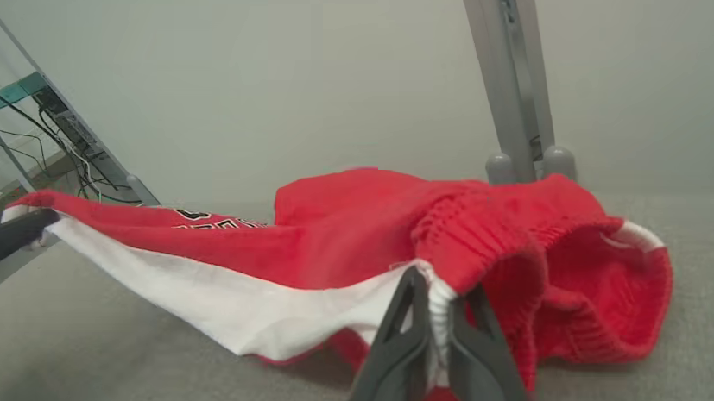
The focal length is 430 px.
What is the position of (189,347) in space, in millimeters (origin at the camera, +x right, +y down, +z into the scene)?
(-96, 86, 260)

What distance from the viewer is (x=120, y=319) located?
0.323 meters

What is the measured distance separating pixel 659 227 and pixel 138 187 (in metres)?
1.191

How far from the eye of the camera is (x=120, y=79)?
0.933m

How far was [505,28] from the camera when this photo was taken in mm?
468

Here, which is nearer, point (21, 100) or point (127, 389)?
point (127, 389)

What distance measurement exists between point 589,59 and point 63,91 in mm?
1094

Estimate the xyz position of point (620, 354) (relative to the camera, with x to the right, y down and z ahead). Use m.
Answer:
(0.095, 0.056, 0.137)

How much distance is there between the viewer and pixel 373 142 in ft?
2.216

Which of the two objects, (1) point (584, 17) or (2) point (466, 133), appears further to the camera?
(2) point (466, 133)

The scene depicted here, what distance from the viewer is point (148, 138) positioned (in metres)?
1.027

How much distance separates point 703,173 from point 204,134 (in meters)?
0.843

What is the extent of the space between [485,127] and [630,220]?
1.168 feet

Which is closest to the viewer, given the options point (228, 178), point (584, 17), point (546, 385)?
point (546, 385)

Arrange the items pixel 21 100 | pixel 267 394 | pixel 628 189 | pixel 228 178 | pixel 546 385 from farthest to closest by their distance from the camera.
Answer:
1. pixel 21 100
2. pixel 228 178
3. pixel 628 189
4. pixel 267 394
5. pixel 546 385

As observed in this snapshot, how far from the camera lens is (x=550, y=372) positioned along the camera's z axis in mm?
151

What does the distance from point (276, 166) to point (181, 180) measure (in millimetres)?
342

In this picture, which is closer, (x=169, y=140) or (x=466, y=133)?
(x=466, y=133)

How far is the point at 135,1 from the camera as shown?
0.759 m

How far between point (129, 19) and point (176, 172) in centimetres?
36.5

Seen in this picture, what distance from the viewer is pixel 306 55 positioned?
636 mm

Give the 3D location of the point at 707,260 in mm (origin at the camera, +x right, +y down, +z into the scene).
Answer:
(158, 26, 167)

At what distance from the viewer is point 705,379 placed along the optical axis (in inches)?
4.90
